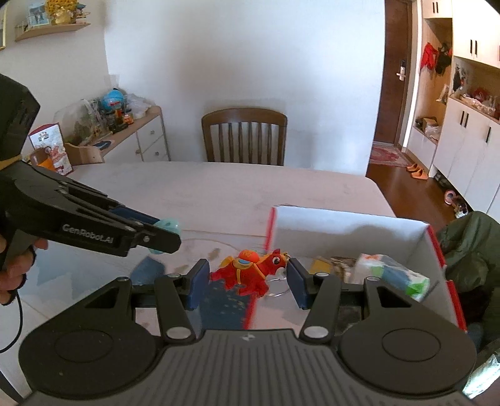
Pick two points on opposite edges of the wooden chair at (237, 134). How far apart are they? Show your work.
Physical size: about 44.3 cm
Opposite edges: (202, 133), (285, 137)
Size in the image = sqrt((285 - 202)^2 + (137 - 133)^2) = 83 px
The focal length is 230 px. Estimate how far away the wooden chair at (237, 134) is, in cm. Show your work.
Distance from the camera = focal length * physical size / size in the image = 230 * 44.3 / 83 = 122.8 cm
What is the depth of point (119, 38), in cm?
97.9
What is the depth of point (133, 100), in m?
1.171
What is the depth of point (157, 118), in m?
1.243
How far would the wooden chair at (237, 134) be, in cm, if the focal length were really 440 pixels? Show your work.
Distance from the camera = focal length * physical size / size in the image = 440 * 44.3 / 83 = 234.8 cm
